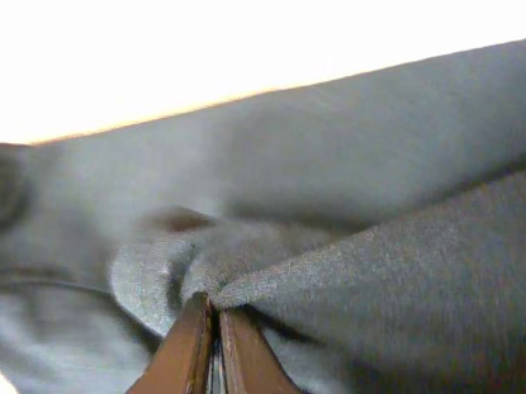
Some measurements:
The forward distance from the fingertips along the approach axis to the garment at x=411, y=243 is 3.2 centimeters.
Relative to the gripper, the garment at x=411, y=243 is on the right.
